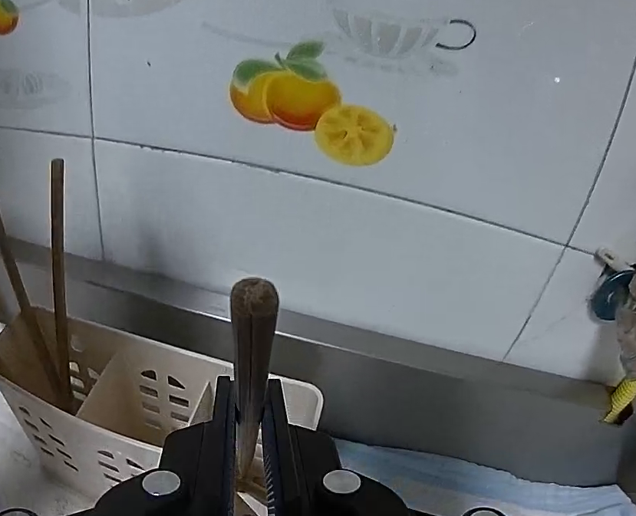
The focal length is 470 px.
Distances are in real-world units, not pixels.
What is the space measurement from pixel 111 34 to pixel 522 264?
12.07 inches

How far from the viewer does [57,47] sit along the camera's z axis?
0.851ft

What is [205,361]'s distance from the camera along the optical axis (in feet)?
0.863

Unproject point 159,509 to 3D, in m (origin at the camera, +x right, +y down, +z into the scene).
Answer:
(-0.025, 0.043, 0.068)

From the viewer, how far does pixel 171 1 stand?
0.238m

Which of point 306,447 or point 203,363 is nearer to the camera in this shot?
point 306,447

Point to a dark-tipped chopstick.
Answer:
(253, 336)

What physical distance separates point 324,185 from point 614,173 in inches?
7.47

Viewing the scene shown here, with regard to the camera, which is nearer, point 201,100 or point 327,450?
point 327,450

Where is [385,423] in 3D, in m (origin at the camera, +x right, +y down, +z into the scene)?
(0.058, 0.134, 0.368)

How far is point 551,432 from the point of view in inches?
13.76

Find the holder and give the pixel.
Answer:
(121,405)

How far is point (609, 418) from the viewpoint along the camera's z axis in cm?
33.3

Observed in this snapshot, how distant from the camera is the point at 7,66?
0.883 feet

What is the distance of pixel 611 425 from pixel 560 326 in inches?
4.80

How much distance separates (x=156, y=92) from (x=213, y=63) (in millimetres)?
44

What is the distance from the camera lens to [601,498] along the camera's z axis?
0.361 meters

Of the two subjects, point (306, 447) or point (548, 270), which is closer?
point (306, 447)

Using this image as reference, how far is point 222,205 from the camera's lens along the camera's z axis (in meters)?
0.314
